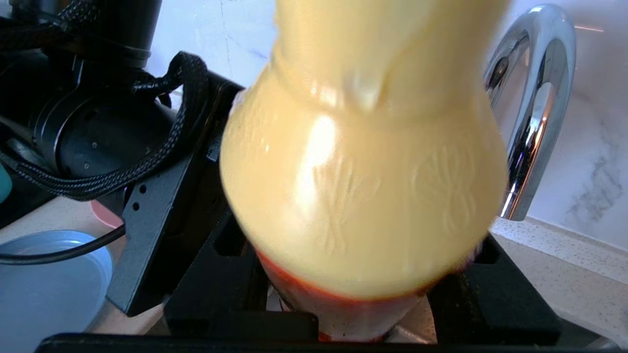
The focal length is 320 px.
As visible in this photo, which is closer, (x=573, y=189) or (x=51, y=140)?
(x=51, y=140)

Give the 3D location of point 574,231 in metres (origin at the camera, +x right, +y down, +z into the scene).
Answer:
(0.355, 0.073, 0.434)

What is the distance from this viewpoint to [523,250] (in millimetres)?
464

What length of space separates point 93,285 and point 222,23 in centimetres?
45.8

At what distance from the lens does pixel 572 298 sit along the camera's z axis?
409mm

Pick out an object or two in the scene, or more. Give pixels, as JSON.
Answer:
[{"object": "curved chrome tap", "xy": [535, 102]}]

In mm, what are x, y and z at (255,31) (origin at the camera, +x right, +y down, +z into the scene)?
(-105, -247, 528)

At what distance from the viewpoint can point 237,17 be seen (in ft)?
1.74

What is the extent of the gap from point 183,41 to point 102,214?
1.202 ft

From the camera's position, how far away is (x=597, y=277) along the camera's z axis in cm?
43.3

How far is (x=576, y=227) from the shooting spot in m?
0.43

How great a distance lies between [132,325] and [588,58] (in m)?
0.60

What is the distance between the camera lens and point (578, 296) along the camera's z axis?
0.41 m

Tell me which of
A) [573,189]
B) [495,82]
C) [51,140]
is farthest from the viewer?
[573,189]

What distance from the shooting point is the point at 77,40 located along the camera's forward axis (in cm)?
15.2

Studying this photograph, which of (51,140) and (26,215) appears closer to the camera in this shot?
(51,140)

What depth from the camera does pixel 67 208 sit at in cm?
52.4

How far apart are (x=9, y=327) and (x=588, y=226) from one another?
2.454ft
